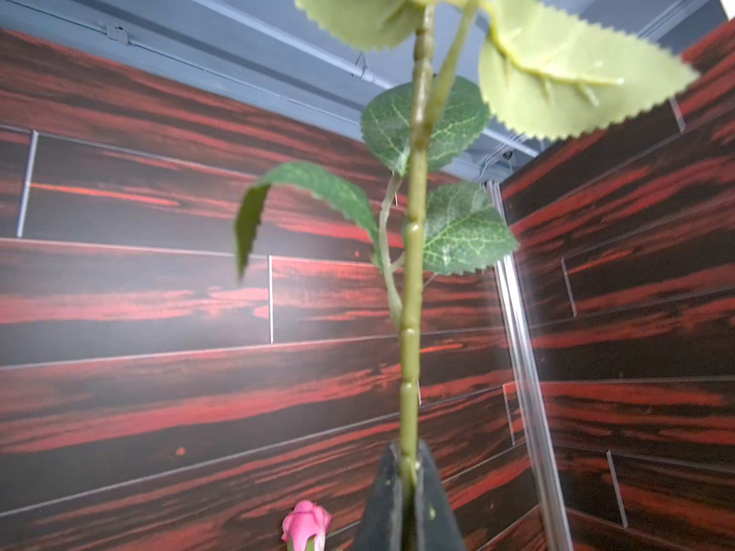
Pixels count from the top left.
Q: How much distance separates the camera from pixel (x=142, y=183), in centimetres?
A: Maybe 39.9 cm.
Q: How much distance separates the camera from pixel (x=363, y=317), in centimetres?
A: Maybe 48.8 cm.
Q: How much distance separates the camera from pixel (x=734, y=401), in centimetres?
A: Maybe 35.7 cm.
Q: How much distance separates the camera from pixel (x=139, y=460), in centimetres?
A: Maybe 33.1 cm.
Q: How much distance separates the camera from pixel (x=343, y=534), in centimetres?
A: Maybe 39.6 cm.
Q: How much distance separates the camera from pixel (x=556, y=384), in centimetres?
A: Maybe 57.1 cm.
